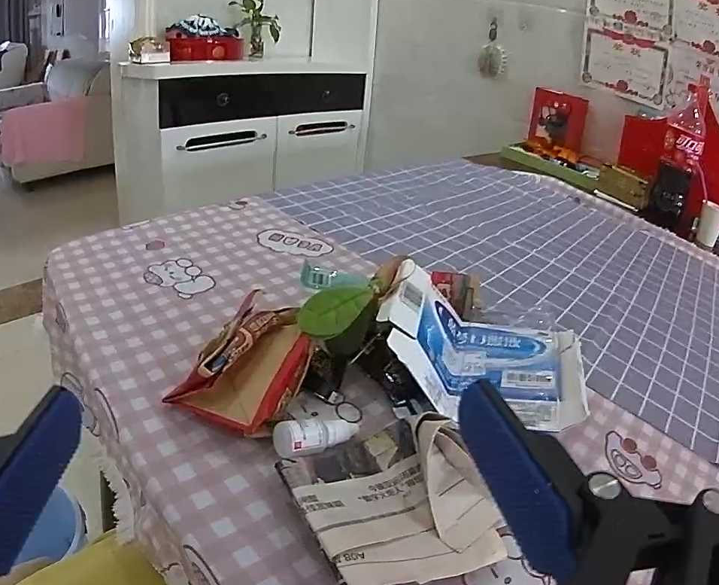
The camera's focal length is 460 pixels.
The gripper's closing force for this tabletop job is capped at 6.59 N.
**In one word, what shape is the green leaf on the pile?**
Oval

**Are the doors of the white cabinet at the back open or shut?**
The cabinet doors are shut.

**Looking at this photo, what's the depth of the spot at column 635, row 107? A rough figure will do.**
~1.12 m

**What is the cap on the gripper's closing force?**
6.59 N

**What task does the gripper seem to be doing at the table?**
Clearing up a cluttered table

